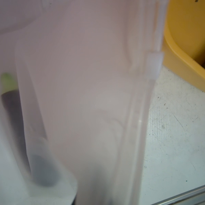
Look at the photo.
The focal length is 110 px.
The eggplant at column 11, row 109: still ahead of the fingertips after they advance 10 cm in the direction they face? No.
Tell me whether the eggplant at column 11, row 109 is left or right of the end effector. Left.
